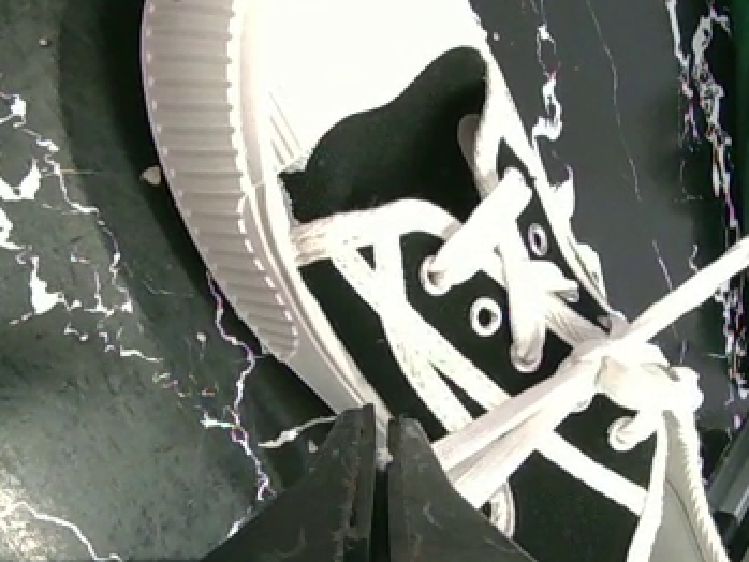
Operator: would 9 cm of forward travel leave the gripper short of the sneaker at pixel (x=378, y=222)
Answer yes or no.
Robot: no
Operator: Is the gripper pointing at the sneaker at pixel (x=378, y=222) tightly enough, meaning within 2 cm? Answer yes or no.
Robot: yes
